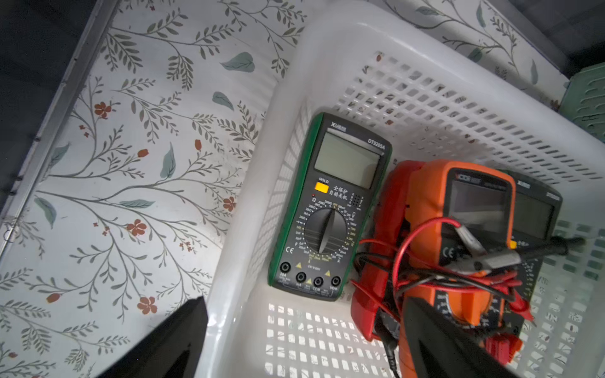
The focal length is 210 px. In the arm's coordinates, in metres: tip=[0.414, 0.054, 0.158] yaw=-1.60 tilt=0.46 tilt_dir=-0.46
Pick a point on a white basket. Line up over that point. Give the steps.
White basket: pixel (446, 112)
Spot straight below the gripper: (277, 236)
Error right in the picture ~ 0.126 m
Error up in the picture ~ 0.102 m
Picture right, in the arm's axes = (cos(yaw), sin(yaw)) = (cos(-1.60), sin(-1.60)) = (-0.029, -1.000)
Picture up, in the arm's axes = (-sin(yaw), cos(yaw)) = (1.000, -0.029)
Move = error right * picture right + error up * picture up = 0.126 * (-0.029, -1.000) + 0.102 * (1.000, -0.029) = (0.098, -0.129) m
New position = tip + move = (0.414, 0.054) + (0.098, -0.129) = (0.512, -0.075) m
Length of the move = sqrt(0.098**2 + (-0.129)**2) = 0.162 m
Already lined up (within 0.02 m)? 0.162 >= 0.02, so no
